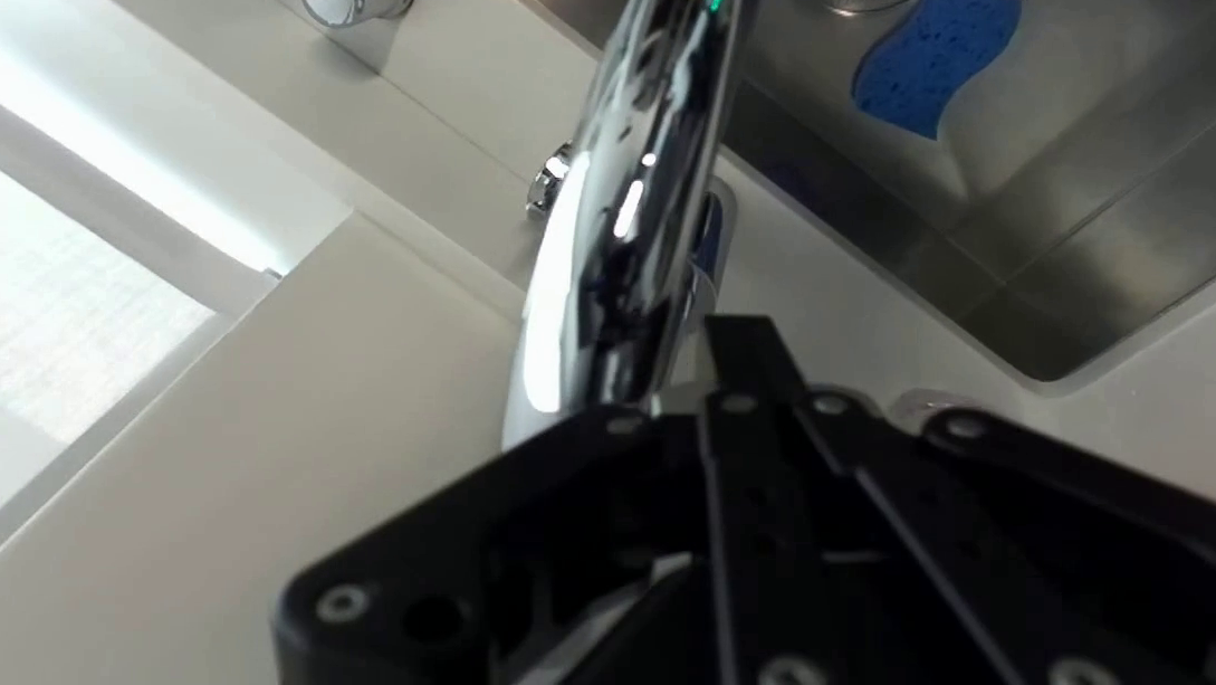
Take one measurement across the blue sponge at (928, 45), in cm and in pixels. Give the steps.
Actual span ≈ 6.3 cm
Edge pixels: (901, 26), (972, 77)
Span in pixels = √((972 - 901)² + (77 - 26)²) = 87 px
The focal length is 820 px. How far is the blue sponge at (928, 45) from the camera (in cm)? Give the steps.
Distance = focal length × actual span / span in pixels = 820 × 6.3 / 87 = 59.4 cm
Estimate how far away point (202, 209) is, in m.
0.49
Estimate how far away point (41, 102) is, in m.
0.49
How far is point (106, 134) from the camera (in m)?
0.49
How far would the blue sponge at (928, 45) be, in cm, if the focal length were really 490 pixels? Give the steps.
Distance = focal length × actual span / span in pixels = 490 × 6.3 / 87 = 35.5 cm
